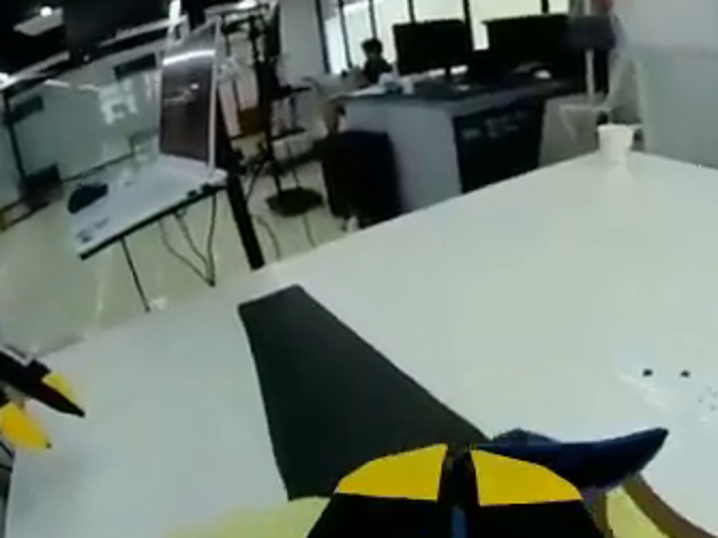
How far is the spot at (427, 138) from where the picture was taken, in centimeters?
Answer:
221.7 cm
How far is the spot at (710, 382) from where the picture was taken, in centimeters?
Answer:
27.7 cm
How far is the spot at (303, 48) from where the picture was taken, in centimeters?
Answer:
547.2 cm
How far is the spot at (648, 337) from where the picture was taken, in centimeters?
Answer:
34.9 cm
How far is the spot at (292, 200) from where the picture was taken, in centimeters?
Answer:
356.7 cm
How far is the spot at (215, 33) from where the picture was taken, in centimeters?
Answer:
59.0 cm
